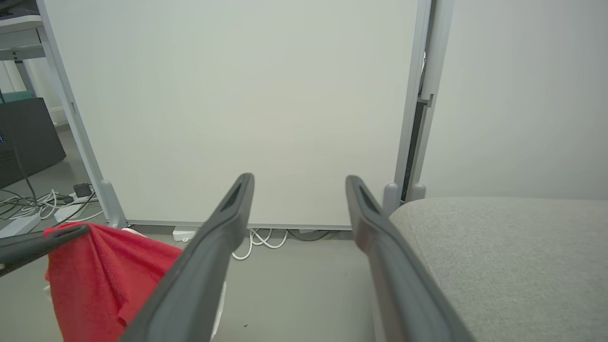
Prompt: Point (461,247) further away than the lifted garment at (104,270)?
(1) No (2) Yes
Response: 2

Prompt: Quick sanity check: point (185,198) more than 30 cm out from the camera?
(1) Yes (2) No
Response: 1

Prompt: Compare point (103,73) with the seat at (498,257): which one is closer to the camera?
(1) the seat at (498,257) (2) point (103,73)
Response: 1

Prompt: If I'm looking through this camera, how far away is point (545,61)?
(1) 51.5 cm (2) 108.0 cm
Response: 1

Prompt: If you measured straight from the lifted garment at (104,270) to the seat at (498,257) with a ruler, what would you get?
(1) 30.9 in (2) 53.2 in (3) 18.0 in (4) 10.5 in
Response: 3

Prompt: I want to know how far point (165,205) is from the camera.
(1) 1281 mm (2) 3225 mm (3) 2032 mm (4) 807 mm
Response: 4

